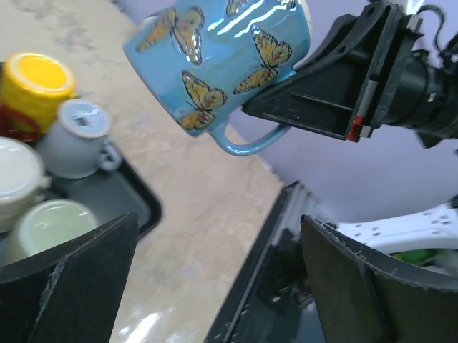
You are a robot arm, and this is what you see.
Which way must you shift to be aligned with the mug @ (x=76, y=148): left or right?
left
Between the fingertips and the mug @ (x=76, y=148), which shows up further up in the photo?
the mug @ (x=76, y=148)
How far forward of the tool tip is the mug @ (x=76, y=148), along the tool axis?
199 millimeters
